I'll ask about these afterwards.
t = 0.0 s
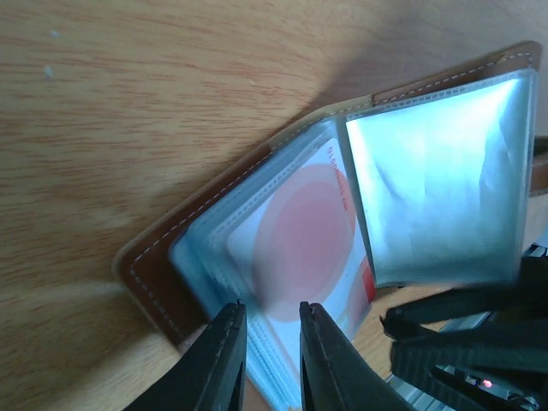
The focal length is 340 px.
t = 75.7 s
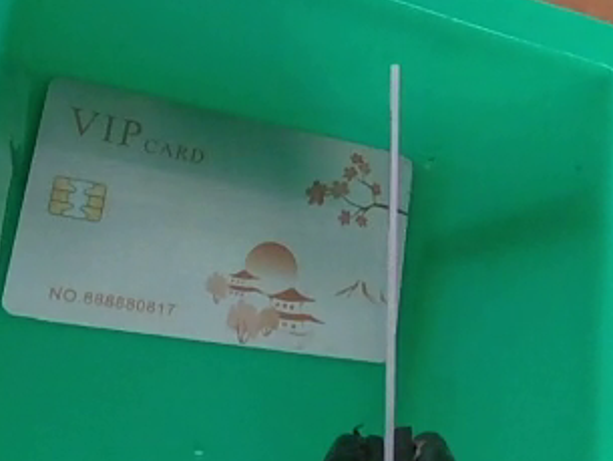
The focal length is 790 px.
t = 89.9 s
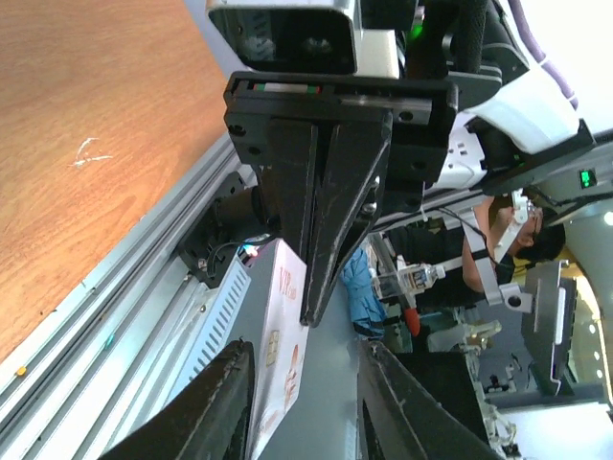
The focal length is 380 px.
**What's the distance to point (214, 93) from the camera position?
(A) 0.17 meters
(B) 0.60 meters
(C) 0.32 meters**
B

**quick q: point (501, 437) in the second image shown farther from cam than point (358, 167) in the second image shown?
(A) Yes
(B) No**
B

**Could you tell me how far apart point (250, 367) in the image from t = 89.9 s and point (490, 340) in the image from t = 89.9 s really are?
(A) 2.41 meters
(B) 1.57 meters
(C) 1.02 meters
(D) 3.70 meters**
D

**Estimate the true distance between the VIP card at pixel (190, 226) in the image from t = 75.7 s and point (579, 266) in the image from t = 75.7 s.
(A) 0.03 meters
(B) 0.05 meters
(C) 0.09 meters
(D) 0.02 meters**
C

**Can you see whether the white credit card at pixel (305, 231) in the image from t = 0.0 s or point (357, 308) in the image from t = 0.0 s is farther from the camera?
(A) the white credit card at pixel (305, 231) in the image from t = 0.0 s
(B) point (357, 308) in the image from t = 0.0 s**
B

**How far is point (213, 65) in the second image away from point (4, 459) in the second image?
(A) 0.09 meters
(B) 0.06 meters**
A

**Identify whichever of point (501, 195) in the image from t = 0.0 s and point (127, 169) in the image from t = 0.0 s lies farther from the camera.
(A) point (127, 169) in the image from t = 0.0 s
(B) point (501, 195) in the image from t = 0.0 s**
B

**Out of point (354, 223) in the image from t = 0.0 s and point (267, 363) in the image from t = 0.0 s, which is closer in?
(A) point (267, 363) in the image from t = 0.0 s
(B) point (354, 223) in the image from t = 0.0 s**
A

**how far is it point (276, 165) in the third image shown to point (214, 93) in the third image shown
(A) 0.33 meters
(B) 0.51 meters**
B

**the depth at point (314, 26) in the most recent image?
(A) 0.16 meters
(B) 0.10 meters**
B

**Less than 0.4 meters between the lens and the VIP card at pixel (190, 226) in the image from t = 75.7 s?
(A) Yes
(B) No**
A

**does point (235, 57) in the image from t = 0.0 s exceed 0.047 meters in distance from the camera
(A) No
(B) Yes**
B

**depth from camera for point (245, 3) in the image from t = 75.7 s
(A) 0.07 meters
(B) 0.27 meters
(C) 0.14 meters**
C

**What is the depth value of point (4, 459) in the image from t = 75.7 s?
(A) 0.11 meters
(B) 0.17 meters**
B

